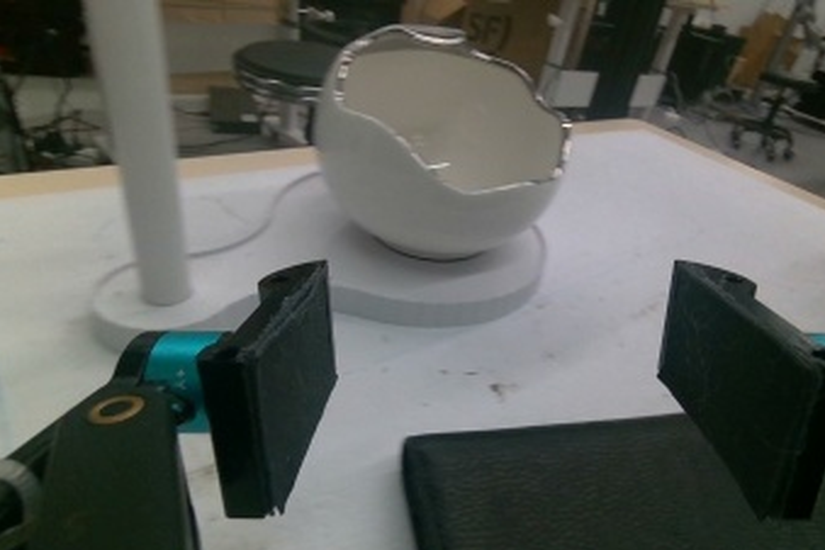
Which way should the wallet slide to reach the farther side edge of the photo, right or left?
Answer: Left
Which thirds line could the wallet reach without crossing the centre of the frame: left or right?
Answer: Right
